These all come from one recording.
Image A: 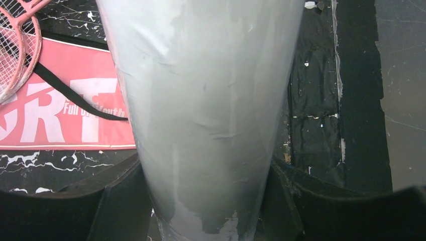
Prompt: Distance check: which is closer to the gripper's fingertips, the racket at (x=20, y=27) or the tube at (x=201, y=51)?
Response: The tube

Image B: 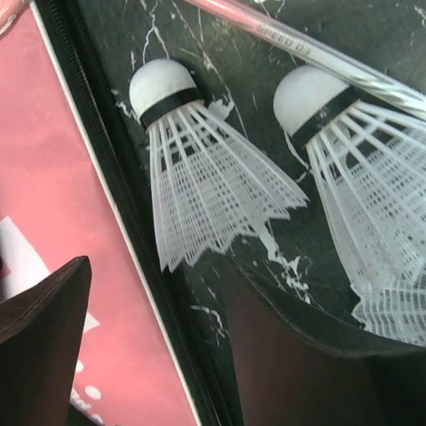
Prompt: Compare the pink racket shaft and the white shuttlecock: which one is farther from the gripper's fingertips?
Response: The pink racket shaft

